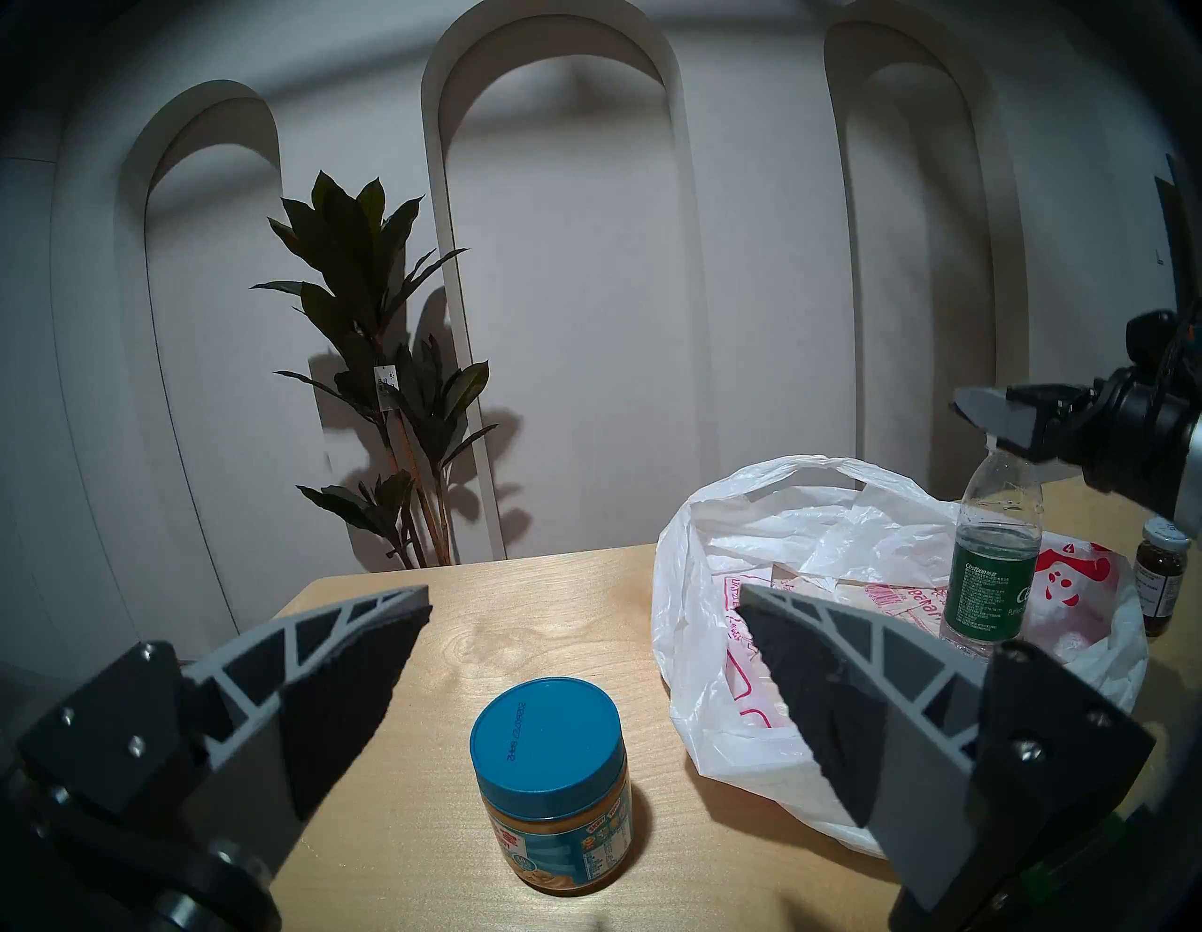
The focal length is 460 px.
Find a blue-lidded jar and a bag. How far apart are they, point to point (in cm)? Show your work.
Blue-lidded jar: at (548, 752), depth: about 19.8 cm
Bag: at (774, 522), depth: about 47.7 cm
Gap across the image: about 22.4 cm
Depth gap = 47.7 - 19.8 = 27.9 cm
Distance = sqrt(gap across the image^2 + depth gap^2) = sqrt(22.4^2 + 27.9^2) = 35.8 cm
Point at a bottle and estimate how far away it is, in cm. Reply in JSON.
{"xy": [999, 525], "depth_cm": 26.9}
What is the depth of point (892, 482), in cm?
43.3
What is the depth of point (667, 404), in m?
1.659
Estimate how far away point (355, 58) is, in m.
1.178
